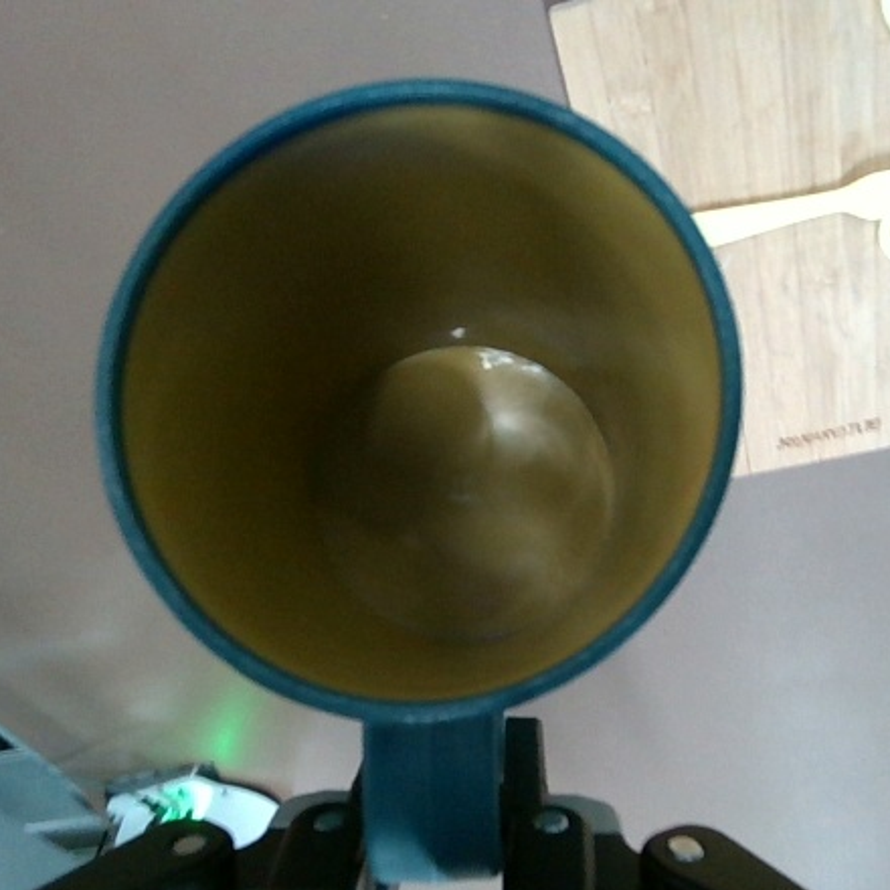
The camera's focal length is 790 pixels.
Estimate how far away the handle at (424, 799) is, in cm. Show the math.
Physical span ≈ 1.9 cm
Endpoints: (362, 805), (497, 794)
Span in the image = √((497 − 362)² + (805 − 794)²) = 135 px
Distance = focal length × physical span ÷ span in the image = 790 × 1.9 ÷ 135 = 11.1 cm
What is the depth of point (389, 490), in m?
0.185
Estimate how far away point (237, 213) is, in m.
0.108
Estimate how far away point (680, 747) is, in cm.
84.5
